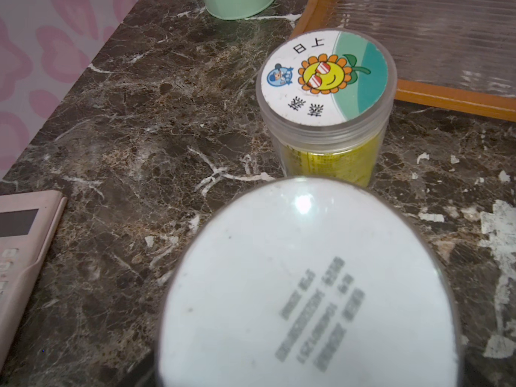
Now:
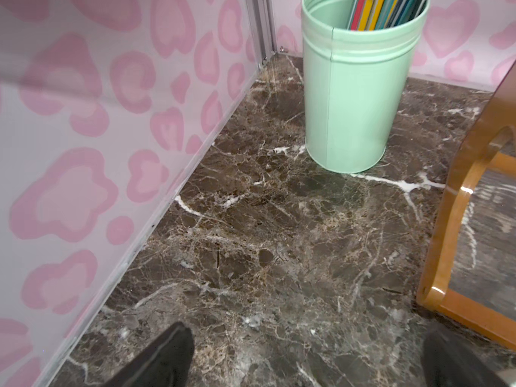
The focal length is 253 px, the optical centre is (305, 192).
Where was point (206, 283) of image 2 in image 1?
[114, 114]
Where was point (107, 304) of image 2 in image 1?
[31, 143]
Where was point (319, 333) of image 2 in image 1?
[207, 125]
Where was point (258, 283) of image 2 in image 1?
[158, 105]
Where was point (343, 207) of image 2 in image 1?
[235, 42]
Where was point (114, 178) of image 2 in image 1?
[25, 50]
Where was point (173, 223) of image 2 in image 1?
[86, 82]
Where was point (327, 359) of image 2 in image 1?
[212, 138]
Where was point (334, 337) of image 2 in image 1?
[219, 125]
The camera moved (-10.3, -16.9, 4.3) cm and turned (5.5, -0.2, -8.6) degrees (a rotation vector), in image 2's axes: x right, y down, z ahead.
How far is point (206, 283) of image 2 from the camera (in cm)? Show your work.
Match in image 1: (114, 114)
Lens distortion: small, but non-square pixels can throw off triangulation
Estimated depth ≈ 24.7 cm
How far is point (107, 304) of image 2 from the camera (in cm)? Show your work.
Match in image 1: (31, 143)
Lens distortion: small, but non-square pixels can throw off triangulation
Estimated depth ≈ 24.2 cm
